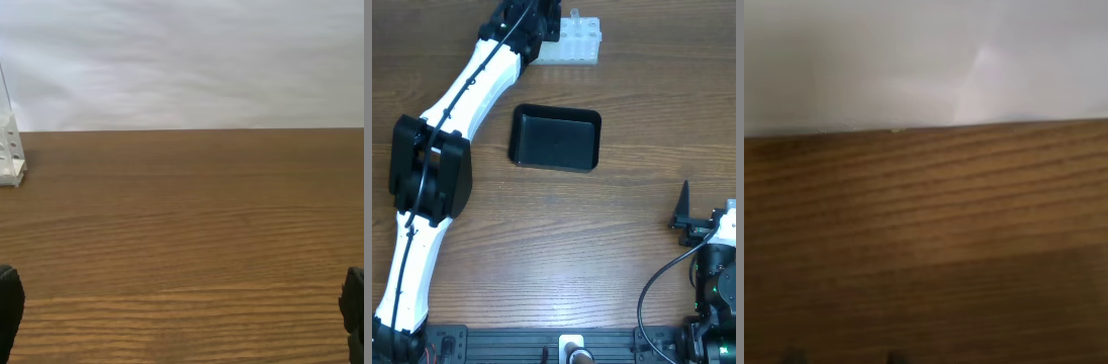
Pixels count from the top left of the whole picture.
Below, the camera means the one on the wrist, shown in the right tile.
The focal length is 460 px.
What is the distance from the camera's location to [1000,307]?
0.23m

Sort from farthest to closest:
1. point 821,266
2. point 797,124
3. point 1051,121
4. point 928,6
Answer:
point 1051,121 > point 797,124 > point 821,266 > point 928,6

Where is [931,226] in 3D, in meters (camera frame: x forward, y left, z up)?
(0.243, -0.002, -0.023)

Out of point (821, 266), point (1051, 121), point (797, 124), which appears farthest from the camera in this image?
point (1051, 121)

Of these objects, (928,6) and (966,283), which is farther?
(966,283)

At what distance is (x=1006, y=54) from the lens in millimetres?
237

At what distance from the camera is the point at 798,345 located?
203 mm

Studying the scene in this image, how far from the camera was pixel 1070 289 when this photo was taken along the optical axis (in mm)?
240

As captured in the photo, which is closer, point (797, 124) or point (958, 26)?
point (958, 26)

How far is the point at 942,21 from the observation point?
0.692ft

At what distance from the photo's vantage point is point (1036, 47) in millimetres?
238

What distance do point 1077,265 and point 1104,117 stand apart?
3.88 inches

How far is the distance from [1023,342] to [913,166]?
0.344ft

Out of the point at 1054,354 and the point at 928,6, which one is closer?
the point at 928,6

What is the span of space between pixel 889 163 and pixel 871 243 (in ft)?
0.16

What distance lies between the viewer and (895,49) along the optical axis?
219mm

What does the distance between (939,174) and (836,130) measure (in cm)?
6.3

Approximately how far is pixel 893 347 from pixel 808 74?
13.7 centimetres

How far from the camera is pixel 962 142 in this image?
0.894 feet

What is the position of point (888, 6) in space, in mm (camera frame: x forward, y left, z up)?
(198, 17, 74)

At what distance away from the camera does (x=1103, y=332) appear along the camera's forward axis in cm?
23.3

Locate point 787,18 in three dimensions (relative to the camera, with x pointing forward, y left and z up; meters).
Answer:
(0.192, 0.059, 0.069)

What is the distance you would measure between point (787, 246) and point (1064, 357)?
0.467ft
